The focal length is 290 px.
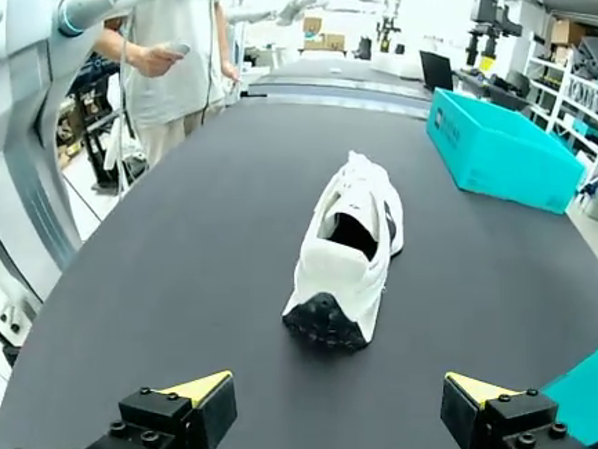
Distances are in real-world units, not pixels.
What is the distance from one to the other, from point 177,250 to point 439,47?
4335 millimetres

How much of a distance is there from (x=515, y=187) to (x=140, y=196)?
751 millimetres

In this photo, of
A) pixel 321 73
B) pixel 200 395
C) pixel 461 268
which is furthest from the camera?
pixel 321 73

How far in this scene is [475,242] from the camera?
390 mm

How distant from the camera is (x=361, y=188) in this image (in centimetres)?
32.2

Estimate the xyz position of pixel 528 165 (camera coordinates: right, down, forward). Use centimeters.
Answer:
(44.7, -14.2, 44.2)

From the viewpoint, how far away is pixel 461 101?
2.346ft

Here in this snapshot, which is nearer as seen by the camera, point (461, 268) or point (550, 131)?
point (461, 268)

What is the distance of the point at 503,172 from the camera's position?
0.47 m

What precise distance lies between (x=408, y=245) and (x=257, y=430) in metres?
0.30

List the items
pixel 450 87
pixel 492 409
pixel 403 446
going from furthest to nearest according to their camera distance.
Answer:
1. pixel 450 87
2. pixel 403 446
3. pixel 492 409

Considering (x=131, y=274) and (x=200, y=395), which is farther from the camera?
(x=131, y=274)

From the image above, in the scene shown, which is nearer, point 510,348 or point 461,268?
point 510,348

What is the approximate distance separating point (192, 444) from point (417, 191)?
51.9cm

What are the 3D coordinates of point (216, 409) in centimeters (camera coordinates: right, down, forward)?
(-3.4, 6.7, 9.0)

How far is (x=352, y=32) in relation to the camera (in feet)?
11.61

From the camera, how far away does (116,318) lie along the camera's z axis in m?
0.29

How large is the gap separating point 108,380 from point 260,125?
0.71 meters

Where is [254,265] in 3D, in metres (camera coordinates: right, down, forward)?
(-0.055, 0.050, 0.356)

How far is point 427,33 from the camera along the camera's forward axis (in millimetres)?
3142

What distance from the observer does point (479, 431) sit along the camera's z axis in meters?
0.06

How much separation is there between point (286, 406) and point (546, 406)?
0.22m

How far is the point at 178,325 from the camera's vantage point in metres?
0.29
